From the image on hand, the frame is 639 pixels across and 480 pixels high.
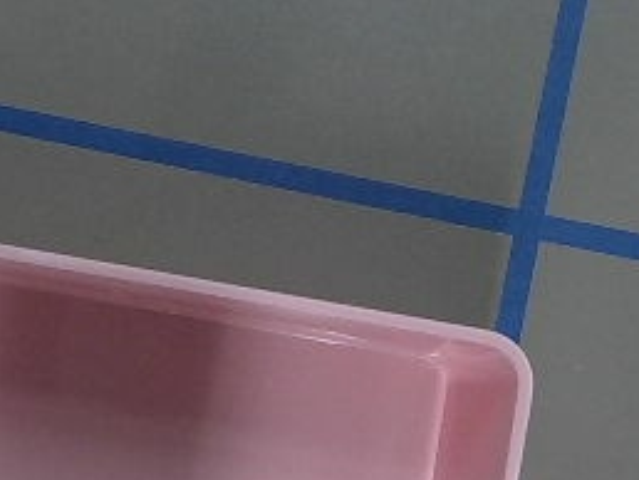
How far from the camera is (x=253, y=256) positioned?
44.0 centimetres

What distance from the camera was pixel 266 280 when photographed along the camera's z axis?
0.44 metres

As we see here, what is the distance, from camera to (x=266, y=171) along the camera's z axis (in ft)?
1.45

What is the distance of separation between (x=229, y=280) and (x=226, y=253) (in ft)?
0.04

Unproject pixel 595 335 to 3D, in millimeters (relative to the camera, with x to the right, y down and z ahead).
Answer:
(105, 36, 439)

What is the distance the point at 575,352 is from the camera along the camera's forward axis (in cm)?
43.9

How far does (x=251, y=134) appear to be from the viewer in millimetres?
444

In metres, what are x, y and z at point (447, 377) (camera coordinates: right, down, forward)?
(0.048, 0.052, 0.434)

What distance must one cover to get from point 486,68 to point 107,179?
0.504ft

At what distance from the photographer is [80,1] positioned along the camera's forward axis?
448 mm

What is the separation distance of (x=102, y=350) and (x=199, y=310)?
0.139ft

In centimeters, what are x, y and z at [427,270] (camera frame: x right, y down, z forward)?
(4.1, 1.2, 44.1)

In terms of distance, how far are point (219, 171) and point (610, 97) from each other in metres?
0.15

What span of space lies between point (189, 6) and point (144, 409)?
6.22 inches

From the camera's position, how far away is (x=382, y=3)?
17.67 inches

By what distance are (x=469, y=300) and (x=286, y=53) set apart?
11.9 cm

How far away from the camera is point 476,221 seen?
1.451 feet

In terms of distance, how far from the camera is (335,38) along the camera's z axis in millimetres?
447
